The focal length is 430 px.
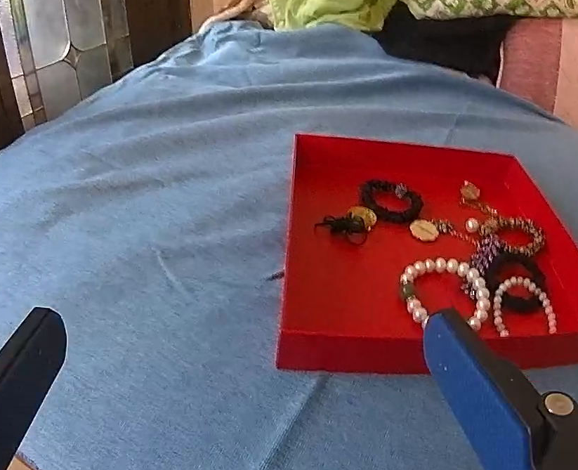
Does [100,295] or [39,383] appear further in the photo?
[100,295]

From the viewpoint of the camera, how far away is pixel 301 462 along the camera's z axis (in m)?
0.204

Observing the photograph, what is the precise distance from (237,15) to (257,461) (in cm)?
84.6

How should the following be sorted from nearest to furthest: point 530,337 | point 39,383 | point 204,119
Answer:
point 39,383 < point 530,337 < point 204,119

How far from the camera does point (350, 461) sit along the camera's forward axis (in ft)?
0.668

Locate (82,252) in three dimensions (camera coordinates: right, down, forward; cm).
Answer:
(-15.9, 1.6, 30.8)

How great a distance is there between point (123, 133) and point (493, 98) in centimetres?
54.8

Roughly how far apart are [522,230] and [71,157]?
1.477 feet

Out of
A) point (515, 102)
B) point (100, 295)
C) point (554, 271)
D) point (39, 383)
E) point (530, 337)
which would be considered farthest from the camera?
point (515, 102)

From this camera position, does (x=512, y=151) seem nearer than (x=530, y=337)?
No

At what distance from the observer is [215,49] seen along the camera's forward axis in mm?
699

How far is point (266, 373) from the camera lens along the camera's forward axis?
0.243 meters

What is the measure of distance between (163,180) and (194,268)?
121 mm

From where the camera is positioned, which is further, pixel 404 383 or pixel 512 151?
pixel 512 151

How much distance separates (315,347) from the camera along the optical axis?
9.06 inches

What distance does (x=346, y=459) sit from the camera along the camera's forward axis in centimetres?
20.5

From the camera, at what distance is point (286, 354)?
23.6cm

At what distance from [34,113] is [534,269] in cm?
95.9

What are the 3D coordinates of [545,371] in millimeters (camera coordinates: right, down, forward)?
(172, 95, 243)

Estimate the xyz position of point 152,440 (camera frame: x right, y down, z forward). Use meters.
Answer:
(-0.071, 0.114, 0.209)

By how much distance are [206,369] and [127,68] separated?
0.996 meters

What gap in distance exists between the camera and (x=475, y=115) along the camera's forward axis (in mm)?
551

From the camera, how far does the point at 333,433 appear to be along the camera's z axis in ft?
0.707
